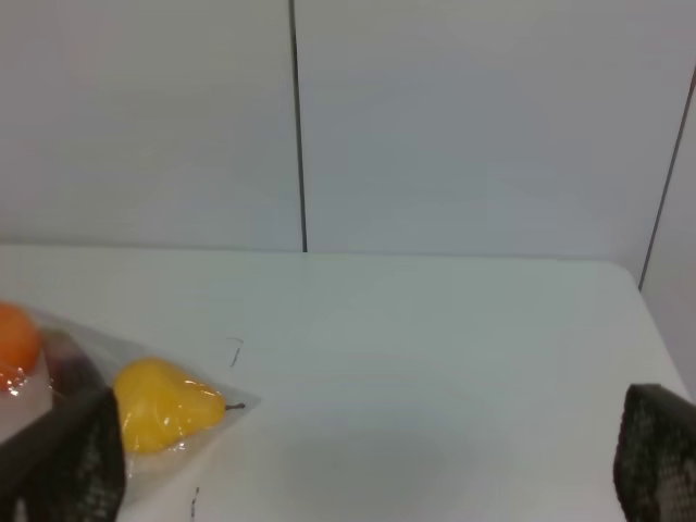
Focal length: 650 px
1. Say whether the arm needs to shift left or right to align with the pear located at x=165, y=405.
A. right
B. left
B.
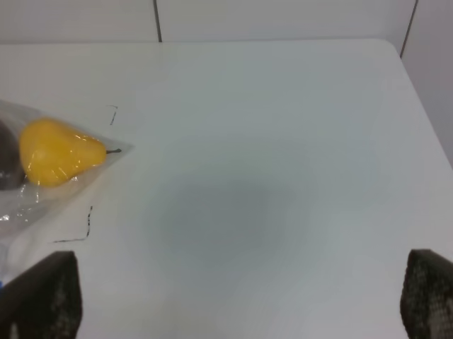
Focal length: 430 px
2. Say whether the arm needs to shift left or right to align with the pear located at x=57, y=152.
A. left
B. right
A.
